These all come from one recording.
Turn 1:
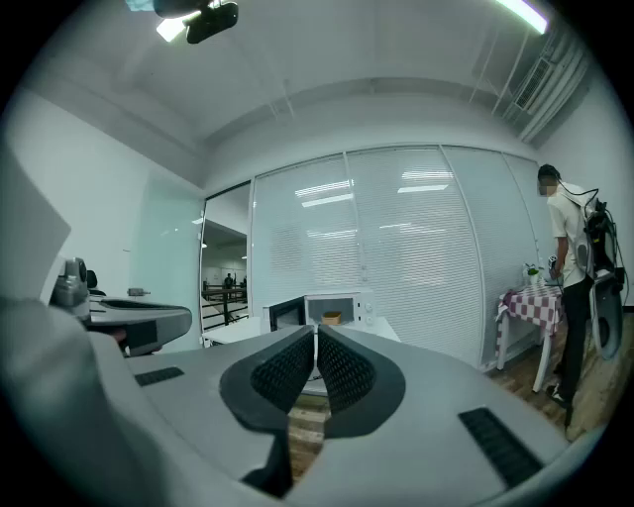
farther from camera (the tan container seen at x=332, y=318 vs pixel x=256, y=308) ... Pixel x=256, y=308
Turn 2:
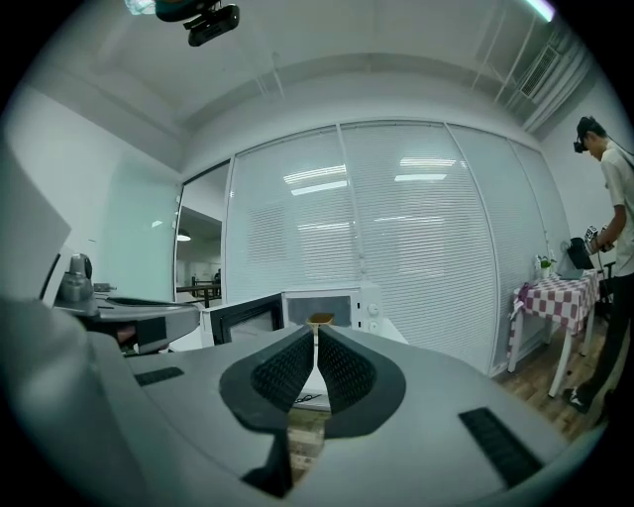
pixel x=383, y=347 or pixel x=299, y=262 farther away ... Pixel x=299, y=262
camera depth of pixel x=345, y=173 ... 1.06 m
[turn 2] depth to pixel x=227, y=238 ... 1.21 m
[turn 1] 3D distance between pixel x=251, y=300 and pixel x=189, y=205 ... 1.63 m
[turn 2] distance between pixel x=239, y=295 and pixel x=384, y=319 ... 1.09 m
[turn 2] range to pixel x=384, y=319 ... 0.85 m
